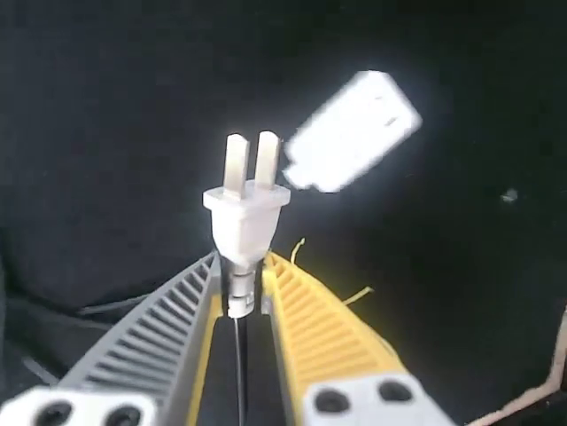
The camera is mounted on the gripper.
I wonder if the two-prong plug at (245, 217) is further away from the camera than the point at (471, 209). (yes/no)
No.
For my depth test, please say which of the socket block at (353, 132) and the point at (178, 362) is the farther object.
The socket block at (353, 132).
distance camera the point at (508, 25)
Approximately 7.2 inches.
